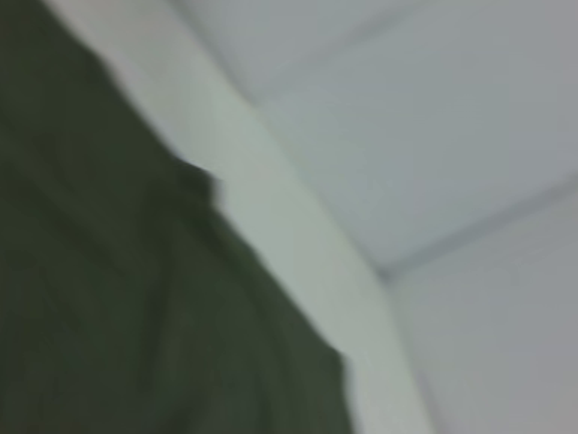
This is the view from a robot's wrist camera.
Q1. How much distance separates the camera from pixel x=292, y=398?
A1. 685 millimetres

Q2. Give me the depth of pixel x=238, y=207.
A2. 817 millimetres

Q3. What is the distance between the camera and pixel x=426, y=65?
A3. 1071 millimetres

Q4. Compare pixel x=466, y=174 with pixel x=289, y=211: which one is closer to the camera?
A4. pixel x=289, y=211

